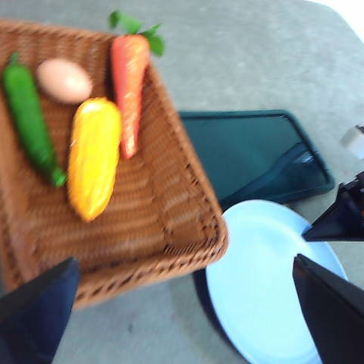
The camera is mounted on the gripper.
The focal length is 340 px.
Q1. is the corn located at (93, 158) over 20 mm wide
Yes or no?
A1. yes

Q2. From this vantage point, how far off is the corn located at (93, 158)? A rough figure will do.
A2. 326 mm, roughly.

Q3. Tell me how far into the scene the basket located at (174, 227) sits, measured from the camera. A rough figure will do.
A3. 365 mm, roughly.

